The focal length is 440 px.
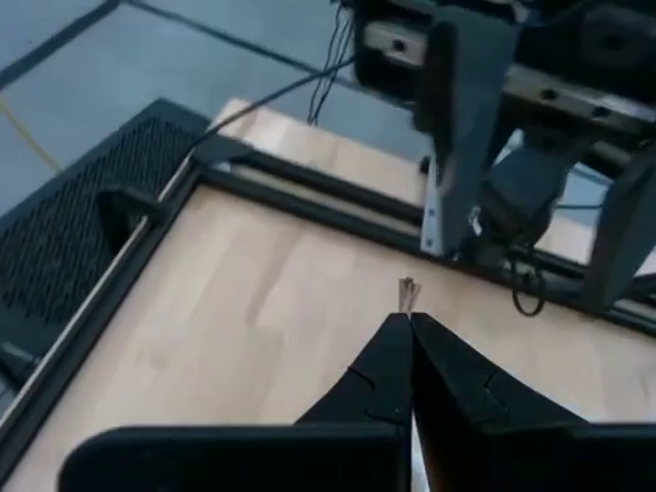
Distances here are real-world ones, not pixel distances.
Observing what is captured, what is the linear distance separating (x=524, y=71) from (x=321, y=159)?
466mm

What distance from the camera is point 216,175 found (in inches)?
21.28

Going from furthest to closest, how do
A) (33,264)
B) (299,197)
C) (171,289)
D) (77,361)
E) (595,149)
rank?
(33,264), (299,197), (171,289), (77,361), (595,149)

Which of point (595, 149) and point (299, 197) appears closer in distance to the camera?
point (595, 149)

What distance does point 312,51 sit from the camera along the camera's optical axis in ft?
8.053

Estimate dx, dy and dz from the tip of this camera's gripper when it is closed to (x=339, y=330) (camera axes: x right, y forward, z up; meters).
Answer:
(-0.006, 0.362, -0.069)

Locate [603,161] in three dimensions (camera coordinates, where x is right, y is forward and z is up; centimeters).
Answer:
(12.2, 18.7, 3.7)

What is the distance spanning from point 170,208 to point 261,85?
72.00 inches

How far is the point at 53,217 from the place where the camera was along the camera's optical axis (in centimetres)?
79.1

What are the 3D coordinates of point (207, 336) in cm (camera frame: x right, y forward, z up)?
(-11.5, 43.4, -8.7)

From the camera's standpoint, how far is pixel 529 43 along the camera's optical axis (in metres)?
0.159

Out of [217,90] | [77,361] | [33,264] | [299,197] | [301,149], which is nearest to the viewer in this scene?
[77,361]

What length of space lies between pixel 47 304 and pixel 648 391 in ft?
2.775

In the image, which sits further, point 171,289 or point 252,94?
point 252,94

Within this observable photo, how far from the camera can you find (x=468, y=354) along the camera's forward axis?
0.256 ft

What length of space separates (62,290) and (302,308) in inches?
17.93

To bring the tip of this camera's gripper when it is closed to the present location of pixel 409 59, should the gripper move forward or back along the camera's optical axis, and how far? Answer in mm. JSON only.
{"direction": "forward", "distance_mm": 72}

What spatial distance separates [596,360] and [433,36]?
51.5cm

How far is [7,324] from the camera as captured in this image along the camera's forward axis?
67.4cm

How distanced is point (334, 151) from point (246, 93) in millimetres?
1611

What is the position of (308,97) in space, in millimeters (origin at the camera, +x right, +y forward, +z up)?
(-90, 2116, 702)

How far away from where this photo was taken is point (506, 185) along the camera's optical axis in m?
0.478

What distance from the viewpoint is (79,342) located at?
1.300 feet

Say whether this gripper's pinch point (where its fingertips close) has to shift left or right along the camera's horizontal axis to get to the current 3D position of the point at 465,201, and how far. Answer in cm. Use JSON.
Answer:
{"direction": "right", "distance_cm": 2.4}

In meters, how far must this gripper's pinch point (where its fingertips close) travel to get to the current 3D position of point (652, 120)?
0.128

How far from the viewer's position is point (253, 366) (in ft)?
1.396

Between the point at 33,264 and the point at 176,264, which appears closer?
the point at 176,264
